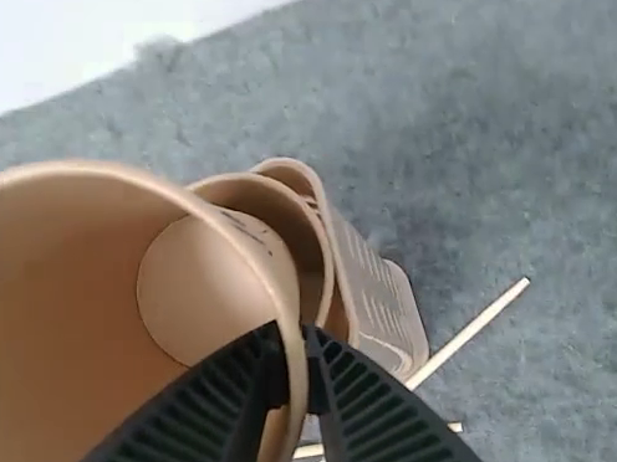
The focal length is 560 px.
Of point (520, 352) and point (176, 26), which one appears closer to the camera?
point (520, 352)

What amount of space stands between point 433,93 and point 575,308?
152mm

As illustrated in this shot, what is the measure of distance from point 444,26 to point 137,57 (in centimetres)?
23.2

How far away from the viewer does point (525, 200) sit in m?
0.307

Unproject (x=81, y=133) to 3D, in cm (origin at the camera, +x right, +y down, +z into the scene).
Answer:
(-17.2, -7.4, 43.9)

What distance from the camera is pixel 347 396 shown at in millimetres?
101

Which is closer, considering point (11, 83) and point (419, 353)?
point (419, 353)

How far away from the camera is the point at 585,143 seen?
30.3cm

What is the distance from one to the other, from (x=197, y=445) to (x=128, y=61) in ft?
1.327

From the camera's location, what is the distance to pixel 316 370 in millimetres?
113

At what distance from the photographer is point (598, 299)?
28.0 centimetres

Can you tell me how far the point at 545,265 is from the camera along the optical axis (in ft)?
0.963

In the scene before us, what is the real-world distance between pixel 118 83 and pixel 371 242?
241 millimetres

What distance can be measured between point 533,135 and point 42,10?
0.333 m

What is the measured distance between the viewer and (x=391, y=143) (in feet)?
1.135

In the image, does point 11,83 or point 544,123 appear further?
point 11,83

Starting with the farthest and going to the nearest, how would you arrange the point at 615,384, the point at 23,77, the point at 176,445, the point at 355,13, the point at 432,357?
the point at 23,77
the point at 355,13
the point at 432,357
the point at 615,384
the point at 176,445

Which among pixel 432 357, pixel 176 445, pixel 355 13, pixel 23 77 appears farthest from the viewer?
pixel 23 77

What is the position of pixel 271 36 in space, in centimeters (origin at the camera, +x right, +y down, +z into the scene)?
(-2.6, -13.7, 40.0)

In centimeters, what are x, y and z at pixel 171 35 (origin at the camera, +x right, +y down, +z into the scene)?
(-10.3, -14.8, 43.3)

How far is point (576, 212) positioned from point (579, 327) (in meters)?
0.061

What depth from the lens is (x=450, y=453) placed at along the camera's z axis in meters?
0.086

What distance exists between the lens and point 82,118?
17.40 inches
